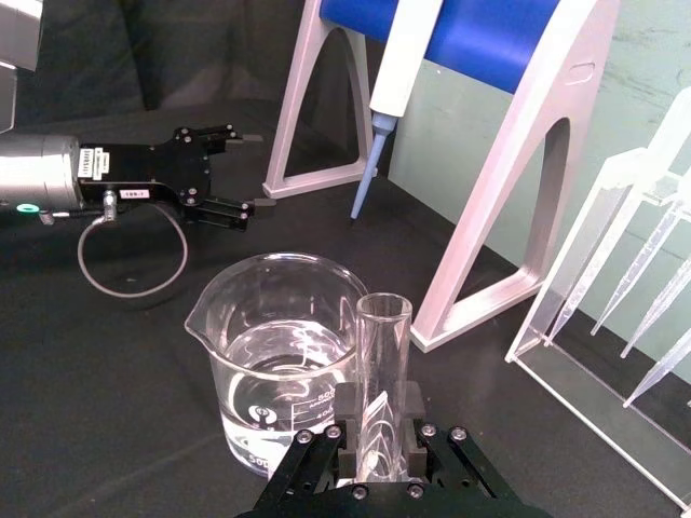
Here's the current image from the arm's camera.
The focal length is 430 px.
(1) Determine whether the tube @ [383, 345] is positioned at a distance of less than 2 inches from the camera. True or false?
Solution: false
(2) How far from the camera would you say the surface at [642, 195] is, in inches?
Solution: 9.8 inches
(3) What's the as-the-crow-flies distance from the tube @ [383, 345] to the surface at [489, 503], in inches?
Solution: 2.0 inches
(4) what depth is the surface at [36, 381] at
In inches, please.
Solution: 12.3 inches
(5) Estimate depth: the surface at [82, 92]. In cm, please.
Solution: 64.7 centimetres
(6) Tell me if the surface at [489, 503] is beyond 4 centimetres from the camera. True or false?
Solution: true
